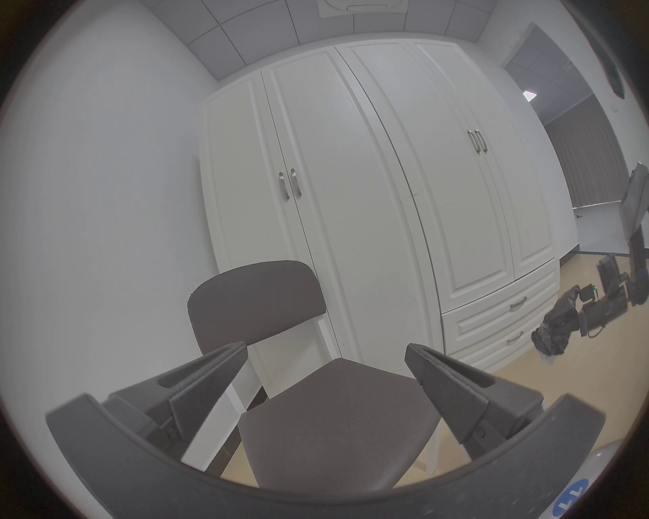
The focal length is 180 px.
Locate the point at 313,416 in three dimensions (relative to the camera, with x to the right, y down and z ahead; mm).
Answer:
(-23, 344, 304)

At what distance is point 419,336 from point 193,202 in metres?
1.306

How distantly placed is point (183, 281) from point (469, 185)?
1.270m

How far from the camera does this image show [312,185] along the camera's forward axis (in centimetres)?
59.1

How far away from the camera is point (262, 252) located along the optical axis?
63.0 centimetres

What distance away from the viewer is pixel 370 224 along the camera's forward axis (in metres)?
0.574

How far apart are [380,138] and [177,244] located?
990mm

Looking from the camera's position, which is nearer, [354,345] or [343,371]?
[343,371]

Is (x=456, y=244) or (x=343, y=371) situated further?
(x=456, y=244)

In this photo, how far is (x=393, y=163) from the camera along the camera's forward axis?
54.8 centimetres

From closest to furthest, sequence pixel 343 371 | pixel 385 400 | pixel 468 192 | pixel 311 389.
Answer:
pixel 385 400 < pixel 311 389 < pixel 343 371 < pixel 468 192

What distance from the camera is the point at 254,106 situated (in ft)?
1.970

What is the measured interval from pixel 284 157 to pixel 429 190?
0.546 metres

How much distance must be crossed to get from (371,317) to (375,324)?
0.030 meters

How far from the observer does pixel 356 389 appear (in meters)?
0.365

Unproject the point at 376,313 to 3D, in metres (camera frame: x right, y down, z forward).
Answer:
(0.186, 0.187, 0.590)

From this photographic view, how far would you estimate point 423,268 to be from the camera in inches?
21.99

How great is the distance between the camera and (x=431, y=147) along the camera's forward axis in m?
0.522

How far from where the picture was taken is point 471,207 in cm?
51.8

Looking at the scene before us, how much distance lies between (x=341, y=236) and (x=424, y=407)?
0.522 m

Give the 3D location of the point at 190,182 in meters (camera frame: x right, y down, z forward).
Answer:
(-0.798, -0.469, 0.841)

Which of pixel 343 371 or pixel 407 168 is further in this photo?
pixel 407 168

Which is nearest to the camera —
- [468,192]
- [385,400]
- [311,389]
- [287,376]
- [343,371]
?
[385,400]
